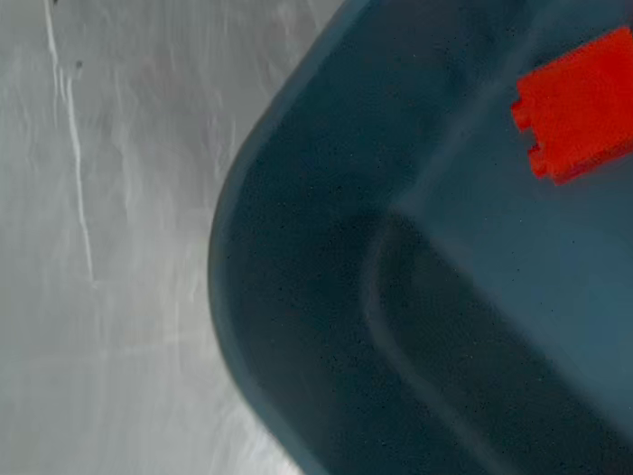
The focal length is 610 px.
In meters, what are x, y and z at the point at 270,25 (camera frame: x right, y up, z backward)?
(-0.013, 0.075, -0.254)

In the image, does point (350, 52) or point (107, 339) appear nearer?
point (350, 52)

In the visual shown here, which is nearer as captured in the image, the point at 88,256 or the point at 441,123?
the point at 441,123

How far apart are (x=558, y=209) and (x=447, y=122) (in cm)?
4.6

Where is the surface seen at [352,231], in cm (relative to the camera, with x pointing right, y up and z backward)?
(1.4, 0.2, -21.1)

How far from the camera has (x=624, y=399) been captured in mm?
167

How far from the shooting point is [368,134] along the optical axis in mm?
186

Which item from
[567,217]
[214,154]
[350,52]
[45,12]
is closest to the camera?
[350,52]

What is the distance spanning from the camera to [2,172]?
0.997ft

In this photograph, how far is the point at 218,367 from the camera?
242mm

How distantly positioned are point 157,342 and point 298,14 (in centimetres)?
12.8

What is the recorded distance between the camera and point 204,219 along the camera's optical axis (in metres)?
0.254

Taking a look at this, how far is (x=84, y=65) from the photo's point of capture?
0.293 meters

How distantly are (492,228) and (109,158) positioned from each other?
0.527ft

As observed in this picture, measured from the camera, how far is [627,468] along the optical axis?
0.163 metres

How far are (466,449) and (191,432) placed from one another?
10.7 centimetres

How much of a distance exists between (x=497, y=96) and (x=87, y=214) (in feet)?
0.561

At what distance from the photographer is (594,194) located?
18.2 centimetres

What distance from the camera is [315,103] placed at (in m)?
0.166

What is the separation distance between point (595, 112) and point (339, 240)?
0.091 meters

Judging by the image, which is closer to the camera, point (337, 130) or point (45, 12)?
point (337, 130)

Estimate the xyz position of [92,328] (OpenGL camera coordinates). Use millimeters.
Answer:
(-82, -35, -271)

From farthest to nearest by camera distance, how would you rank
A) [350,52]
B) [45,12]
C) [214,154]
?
[45,12]
[214,154]
[350,52]
